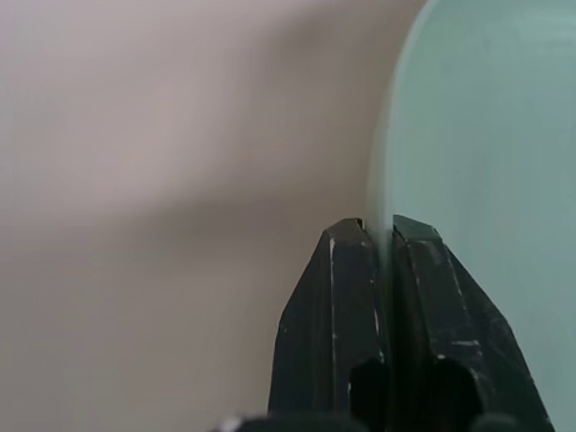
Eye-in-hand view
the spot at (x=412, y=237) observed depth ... 8.0 cm
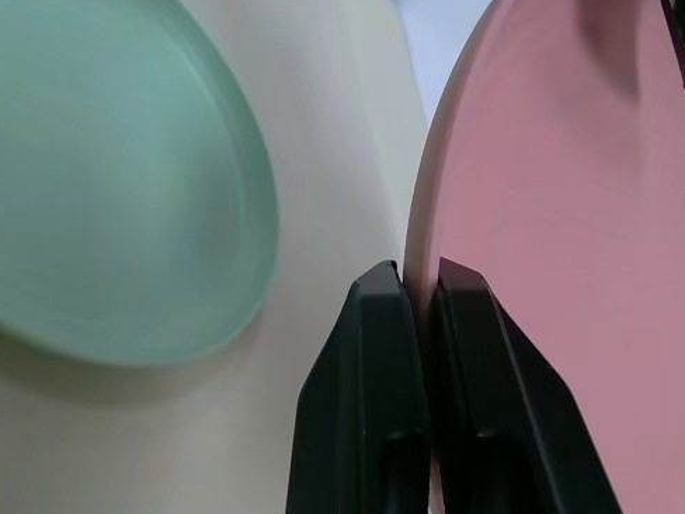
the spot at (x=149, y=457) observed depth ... 19.9 cm
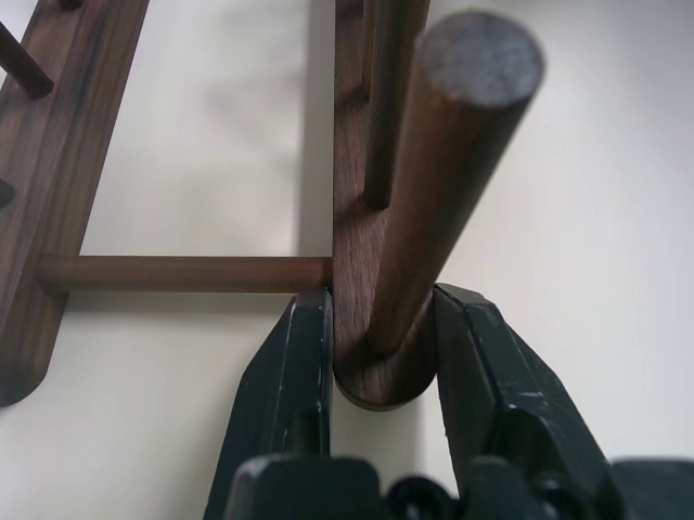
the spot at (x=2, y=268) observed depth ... 10.8 cm
